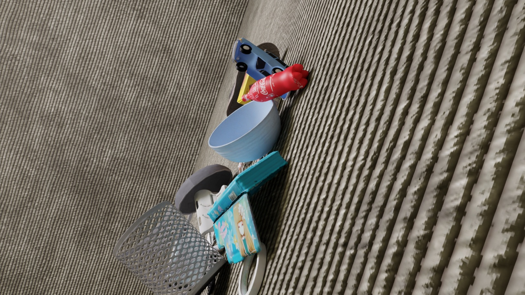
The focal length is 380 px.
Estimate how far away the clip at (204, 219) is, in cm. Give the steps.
Edges: (225, 185), (209, 243)
True span parallel to the image plane: about 15.0 cm
Span in the image = sqrt((225 - 209)^2 + (243 - 185)^2) = 60 px
Depth = focal length * true span / span in the image = 380 * 15.0 / 60 = 95.0 cm
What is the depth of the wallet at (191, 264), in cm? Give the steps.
Edges: (196, 233), (196, 294)
True span parallel to the image plane: about 16.9 cm
Span in the image = 294 - 233 = 61 px
Depth = focal length * true span / span in the image = 380 * 16.9 / 61 = 105.3 cm
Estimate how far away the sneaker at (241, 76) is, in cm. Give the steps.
Edges: (276, 46), (225, 114)
True span parallel to the image plane: about 22.1 cm
Span in the image = sqrt((276 - 225)^2 + (114 - 46)^2) = 85 px
Depth = focal length * true span / span in the image = 380 * 22.1 / 85 = 98.8 cm
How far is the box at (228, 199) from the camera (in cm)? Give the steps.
Edges: (267, 154), (232, 263)
True span parallel to the image plane: about 20.1 cm
Span in the image = sqrt((267 - 232)^2 + (263 - 154)^2) = 114 px
Depth = focal length * true span / span in the image = 380 * 20.1 / 114 = 67.0 cm
